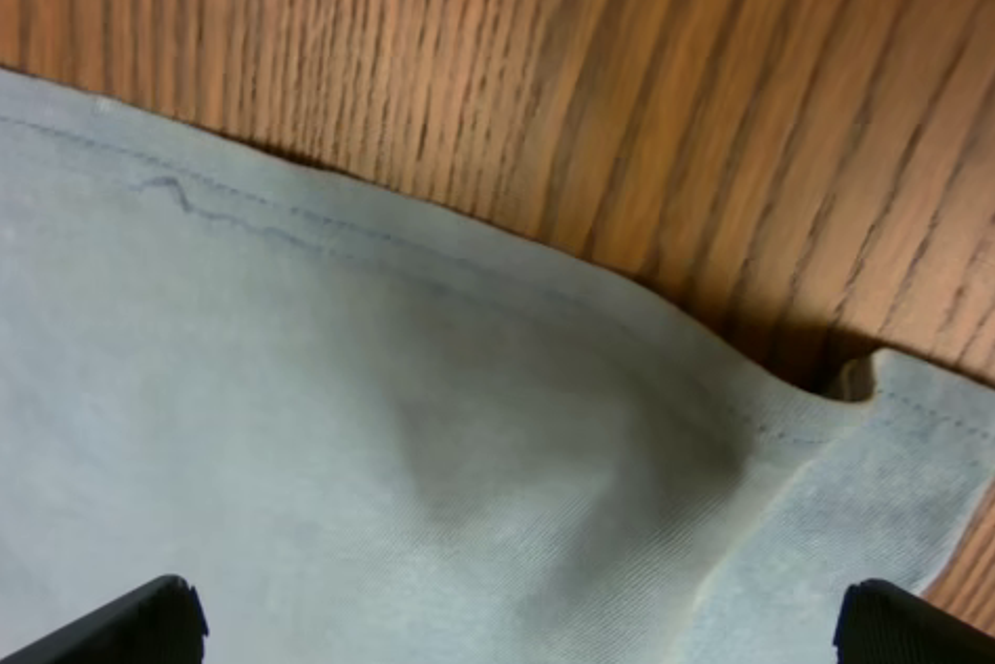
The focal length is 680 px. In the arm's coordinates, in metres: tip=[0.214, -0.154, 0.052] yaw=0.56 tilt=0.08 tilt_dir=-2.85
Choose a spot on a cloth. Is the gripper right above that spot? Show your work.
Cloth: at (227, 375)
Going straight down, the gripper lands at: (541, 413)
Error right in the image ≈ -0.072 m
Error up in the image ≈ 0.005 m
Image right, in the arm's axes = (cos(yaw), sin(yaw)) = (cos(0.56), sin(0.56)) = (0.847, 0.531)
Image up, in the arm's axes = (-sin(yaw), cos(yaw)) = (-0.531, 0.847)
Move = error right × image right + error up × image up = -0.072 × (0.847, 0.531) + 0.005 × (-0.531, 0.847) = (-0.064, -0.034) m
New position = tip + move = (0.214, -0.154) + (-0.064, -0.034) = (0.150, -0.188) m
Distance to move = √((-0.064)² + (-0.034)²) = 0.072 m
Lined up (within 0.02 m)? 0.072 ≥ 0.02, so no
